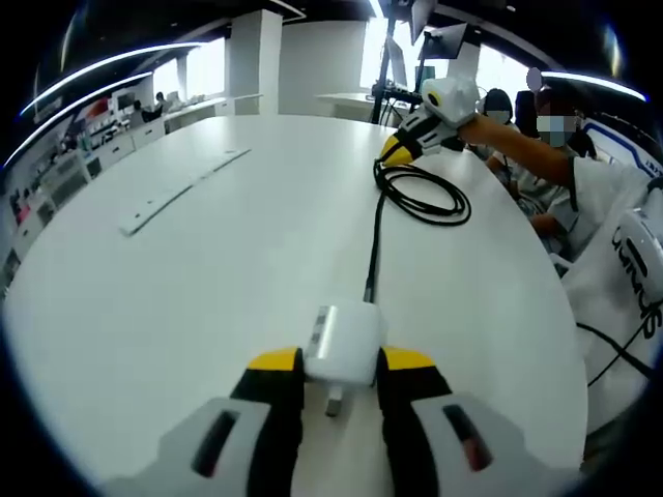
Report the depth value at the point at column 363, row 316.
11.2 cm or so.
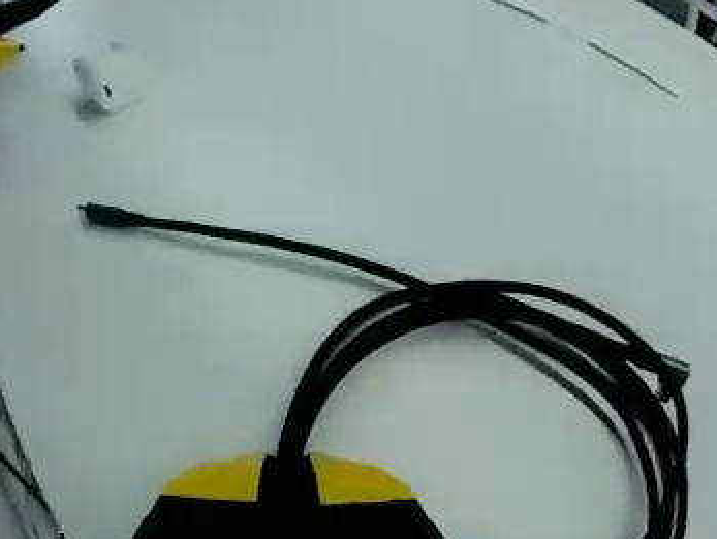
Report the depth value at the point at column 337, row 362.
14.6 cm or so.
